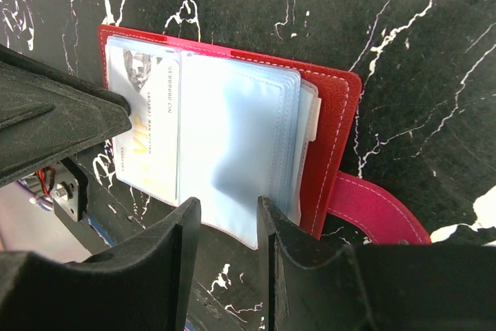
Prompt: Which gripper side, right or left, should face away from the pale credit card at <143, 74> for a sideways push, as the camera sees it?
Response: right

Prompt: Should a hand pushing the pale credit card at <143, 74> toward the gripper rest on its right side, camera's view?
Response: no

